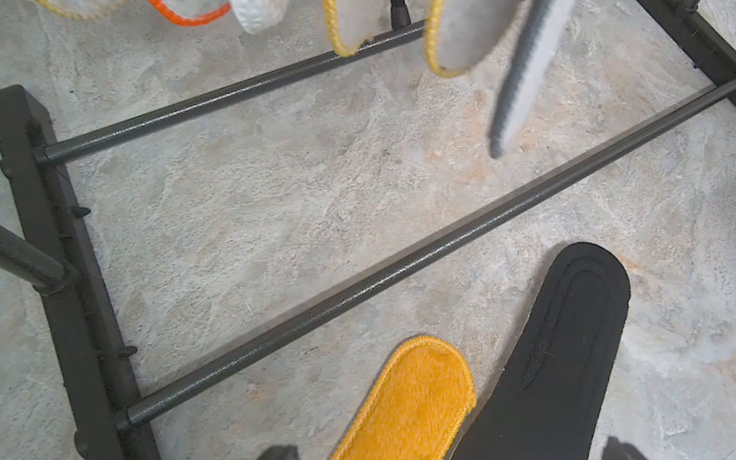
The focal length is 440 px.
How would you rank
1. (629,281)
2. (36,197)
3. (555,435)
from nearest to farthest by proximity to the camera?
(555,435) → (629,281) → (36,197)

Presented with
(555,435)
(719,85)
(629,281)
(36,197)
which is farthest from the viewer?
(719,85)

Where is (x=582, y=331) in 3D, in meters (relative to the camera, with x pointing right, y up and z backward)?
(0.151, -0.067, -0.288)

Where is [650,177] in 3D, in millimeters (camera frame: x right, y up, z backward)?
(245, 42, -339)

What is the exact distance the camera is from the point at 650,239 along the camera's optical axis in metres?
0.319

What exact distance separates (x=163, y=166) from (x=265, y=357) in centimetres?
15.5

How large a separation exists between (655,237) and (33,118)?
1.529 feet

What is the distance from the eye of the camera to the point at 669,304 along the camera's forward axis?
299 millimetres

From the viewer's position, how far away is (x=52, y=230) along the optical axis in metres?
0.318

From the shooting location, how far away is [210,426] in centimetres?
28.7

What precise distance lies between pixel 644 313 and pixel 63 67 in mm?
481

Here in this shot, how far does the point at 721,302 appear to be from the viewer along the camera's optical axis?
0.976 feet

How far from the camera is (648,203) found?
330mm

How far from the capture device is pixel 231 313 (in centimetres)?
31.1

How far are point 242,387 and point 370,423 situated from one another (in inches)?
3.21

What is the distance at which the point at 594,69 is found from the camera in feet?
1.264

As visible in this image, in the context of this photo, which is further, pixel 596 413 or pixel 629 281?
pixel 629 281

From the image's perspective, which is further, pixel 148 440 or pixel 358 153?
pixel 358 153

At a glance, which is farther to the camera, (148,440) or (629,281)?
(629,281)

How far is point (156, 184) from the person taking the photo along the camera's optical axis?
0.348m

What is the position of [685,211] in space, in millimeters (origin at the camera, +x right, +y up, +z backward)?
(269, 14, -327)

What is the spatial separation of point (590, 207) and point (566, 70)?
0.137 m

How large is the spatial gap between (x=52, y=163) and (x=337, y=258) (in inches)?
7.98
